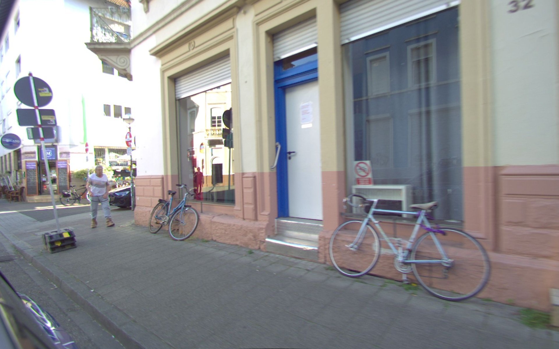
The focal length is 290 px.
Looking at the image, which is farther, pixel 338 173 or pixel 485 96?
pixel 338 173

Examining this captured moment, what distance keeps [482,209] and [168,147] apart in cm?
589

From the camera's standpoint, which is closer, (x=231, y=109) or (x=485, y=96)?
(x=485, y=96)

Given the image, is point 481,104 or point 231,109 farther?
point 231,109

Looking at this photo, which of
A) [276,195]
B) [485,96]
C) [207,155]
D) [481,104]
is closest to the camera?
[485,96]

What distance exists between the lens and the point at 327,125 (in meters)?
3.86

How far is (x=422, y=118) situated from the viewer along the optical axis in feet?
12.1

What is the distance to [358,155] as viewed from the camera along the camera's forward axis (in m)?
4.09

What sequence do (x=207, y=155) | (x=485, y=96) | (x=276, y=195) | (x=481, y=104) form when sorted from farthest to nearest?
(x=207, y=155) → (x=276, y=195) → (x=481, y=104) → (x=485, y=96)

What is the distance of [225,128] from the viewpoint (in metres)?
8.95

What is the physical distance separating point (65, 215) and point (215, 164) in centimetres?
823

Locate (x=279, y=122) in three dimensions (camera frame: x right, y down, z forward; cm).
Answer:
(8, -81, 473)

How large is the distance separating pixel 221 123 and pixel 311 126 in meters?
5.06

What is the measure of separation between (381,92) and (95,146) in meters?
20.1

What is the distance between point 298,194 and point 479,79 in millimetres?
2761

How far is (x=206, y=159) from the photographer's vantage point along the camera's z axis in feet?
22.7

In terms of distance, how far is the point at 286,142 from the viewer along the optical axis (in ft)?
15.7

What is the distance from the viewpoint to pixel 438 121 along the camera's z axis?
3559mm

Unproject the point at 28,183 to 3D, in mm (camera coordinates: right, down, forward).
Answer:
(-14901, 610, 17568)

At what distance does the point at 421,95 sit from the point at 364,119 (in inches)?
31.2

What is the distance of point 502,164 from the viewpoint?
2663mm

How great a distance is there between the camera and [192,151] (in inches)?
277

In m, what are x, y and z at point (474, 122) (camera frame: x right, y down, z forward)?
(2.15, -0.53, 3.14)
